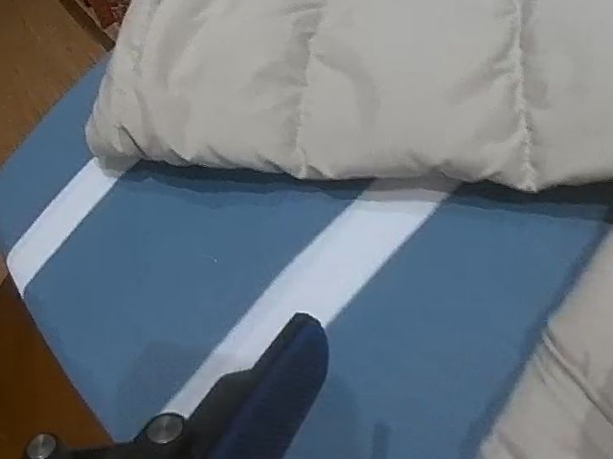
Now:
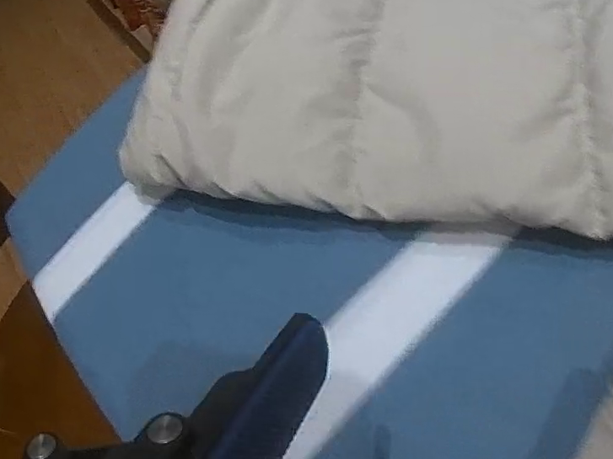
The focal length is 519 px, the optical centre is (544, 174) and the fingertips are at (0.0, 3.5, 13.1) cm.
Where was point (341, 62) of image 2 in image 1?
[291, 34]
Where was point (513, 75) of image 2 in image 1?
[452, 40]
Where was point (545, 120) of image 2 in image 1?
[481, 80]
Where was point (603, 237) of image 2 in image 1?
[534, 189]
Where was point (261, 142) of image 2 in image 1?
[215, 110]
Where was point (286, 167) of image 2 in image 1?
[237, 132]
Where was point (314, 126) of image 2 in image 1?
[264, 94]
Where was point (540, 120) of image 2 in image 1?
[477, 81]
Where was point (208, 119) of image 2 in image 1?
[166, 92]
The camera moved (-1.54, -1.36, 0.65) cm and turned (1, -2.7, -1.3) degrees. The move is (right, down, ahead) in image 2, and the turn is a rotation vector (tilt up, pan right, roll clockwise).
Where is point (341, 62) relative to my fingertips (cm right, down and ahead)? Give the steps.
Same point in image 1: (291, 34)
Lens distortion: too large to triangulate
Depth by eye ≈ 20.8 cm
Right of the camera ≈ -8.8 cm
Down from the camera ≈ -4.8 cm
From the fingertips = (right, down, depth) - fingertips = (-8.8, -4.8, 20.8) - (0.0, 3.5, 13.1) = (-8.8, -8.3, 7.7) cm
Would the fingertips close on that exact spot? no
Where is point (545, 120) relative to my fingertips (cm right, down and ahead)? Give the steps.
Same point in image 1: (481, 80)
Lens distortion: small
With the camera's turn undone = (481, 80) rotated by (-1, 2.7, 1.3) degrees = (508, 89)
Disparity in x = 508 - 545 = -37 px
Pixels from centre = 508 - 544 = -36 px
Depth = (focal length * move right - pixels from centre * move ahead) / disparity = (519 * (-1.54) - (-36) * 0.65) / (-37) = (-799.26 - (-23.4)) / (-37) = -775.86 / (-37) = 21.0 cm
Right of the camera = (x - centre x) * depth / focal length = (545 - 544) * 21.0 / 519 = 0.0 cm
Down from the camera = (y - centre y) * depth / focal length = (120 - 174) * 21.0 / 519 = -2.2 cm
From the fingertips = (right, down, depth) - fingertips = (0.0, -2.2, 21.0) - (0.0, 3.5, 13.1) = (0.0, -5.7, 7.9) cm
Would the fingertips close on that exact spot? no
